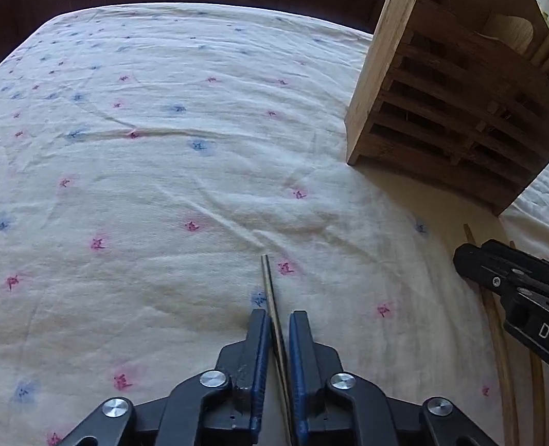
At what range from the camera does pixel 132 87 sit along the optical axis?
207 millimetres

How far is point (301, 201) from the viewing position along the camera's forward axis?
0.169 m

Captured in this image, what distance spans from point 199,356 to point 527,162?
23.6cm

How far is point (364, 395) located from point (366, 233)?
0.344ft

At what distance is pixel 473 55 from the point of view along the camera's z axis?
0.127 metres

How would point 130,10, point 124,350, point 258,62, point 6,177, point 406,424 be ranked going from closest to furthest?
point 406,424
point 124,350
point 6,177
point 258,62
point 130,10

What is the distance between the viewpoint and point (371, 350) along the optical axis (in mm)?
127

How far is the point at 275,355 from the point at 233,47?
274 mm

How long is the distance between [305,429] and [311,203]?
0.120m

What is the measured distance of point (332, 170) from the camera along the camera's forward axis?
19.3cm

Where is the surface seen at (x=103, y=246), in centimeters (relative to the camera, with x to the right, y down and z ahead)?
(-7.7, 1.0, 12.9)

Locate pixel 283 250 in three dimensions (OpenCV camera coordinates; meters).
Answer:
(0.004, 0.013, 0.149)

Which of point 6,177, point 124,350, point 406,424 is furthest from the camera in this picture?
point 6,177

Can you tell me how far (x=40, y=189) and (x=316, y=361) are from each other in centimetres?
16.1

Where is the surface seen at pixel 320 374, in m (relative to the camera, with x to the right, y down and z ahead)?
(0.013, 0.044, 0.085)

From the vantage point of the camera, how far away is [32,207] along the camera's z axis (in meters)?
0.131

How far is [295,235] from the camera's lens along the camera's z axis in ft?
0.510

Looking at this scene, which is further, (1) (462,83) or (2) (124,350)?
(1) (462,83)

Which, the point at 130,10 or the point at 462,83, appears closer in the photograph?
the point at 462,83

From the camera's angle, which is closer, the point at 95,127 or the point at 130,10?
the point at 95,127

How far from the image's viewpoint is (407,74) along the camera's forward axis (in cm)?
14.7

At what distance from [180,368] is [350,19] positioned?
129.6 centimetres

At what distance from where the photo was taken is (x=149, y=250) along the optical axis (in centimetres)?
13.3
